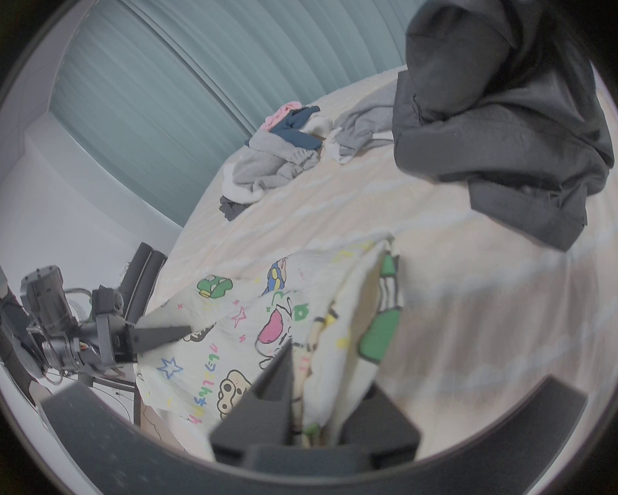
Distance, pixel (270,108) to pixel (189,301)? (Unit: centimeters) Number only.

137.7

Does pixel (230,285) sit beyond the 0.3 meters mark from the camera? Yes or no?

no

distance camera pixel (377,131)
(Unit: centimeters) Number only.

25.1

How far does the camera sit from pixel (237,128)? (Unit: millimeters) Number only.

1118

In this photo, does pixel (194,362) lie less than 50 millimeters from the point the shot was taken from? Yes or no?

no

